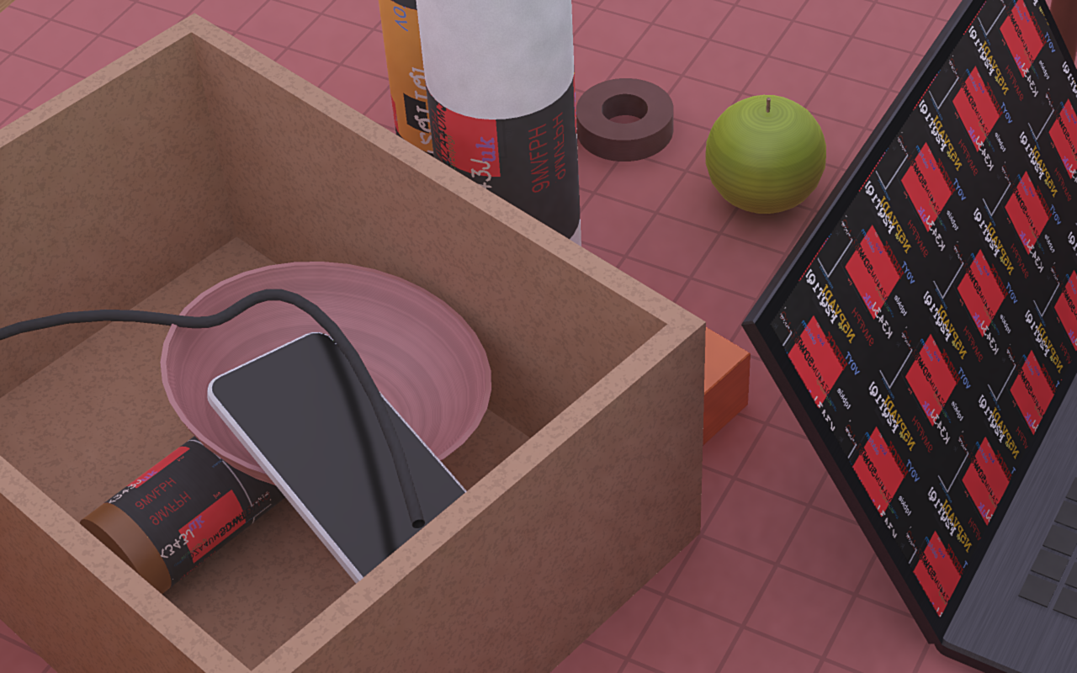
Q: Does the camera see the point at (377, 302) from a shorter distance than the point at (66, 567)? Reply YES or NO.
A: NO.
Q: Say which is more distant from the camera: the point at (491, 425) or the point at (597, 511).
A: The point at (491, 425).
Q: What depth would a depth sensor at the camera report for the phone @ (331, 449)? A rough figure will do.
A: Around 96 cm.
Q: Distance of the point at (353, 315) from the lens? A rough figure will do.
A: Around 109 cm.
Q: please estimate depth for the point at (305, 148)
A rough figure will do.
A: Around 110 cm.
Q: How far does the camera sit from the point at (935, 230)? A rough figure will do.
A: Around 101 cm.
Q: I want to know how far the phone @ (331, 449) is from the point at (377, 302). A rough figure will do.
A: Around 15 cm.
